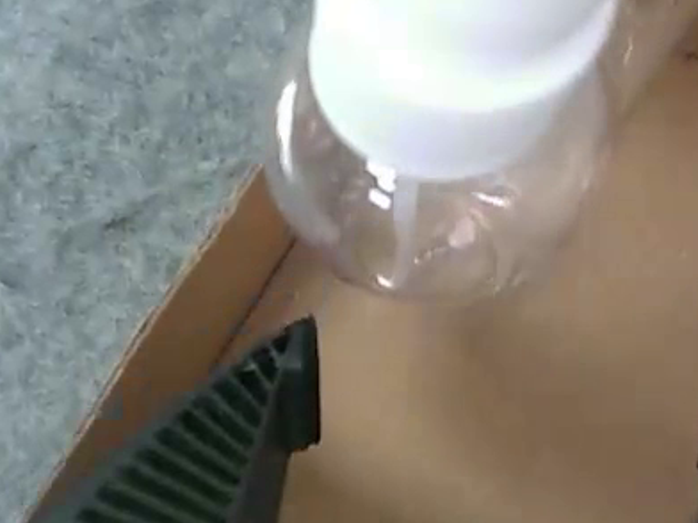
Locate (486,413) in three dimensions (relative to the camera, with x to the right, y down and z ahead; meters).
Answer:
(0.030, 0.033, 0.174)

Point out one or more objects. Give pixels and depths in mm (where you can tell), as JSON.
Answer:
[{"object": "cardboard box", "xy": [168, 345], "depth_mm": 154}, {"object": "clear bottle", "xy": [426, 177]}]

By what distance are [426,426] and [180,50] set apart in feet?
0.349

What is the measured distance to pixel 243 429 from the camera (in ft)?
0.352

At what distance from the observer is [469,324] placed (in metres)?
0.178

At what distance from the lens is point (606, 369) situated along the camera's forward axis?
173 millimetres

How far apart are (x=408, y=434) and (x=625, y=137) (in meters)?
0.084

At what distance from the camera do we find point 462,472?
0.173 meters

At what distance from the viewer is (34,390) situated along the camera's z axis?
0.181 meters

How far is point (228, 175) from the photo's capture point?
0.620 feet

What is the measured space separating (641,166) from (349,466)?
94 mm

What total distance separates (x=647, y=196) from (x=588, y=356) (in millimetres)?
39

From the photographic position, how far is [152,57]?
196 mm

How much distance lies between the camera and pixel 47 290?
18.6 centimetres

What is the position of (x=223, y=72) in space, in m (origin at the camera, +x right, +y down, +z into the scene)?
(-0.030, -0.046, 0.194)
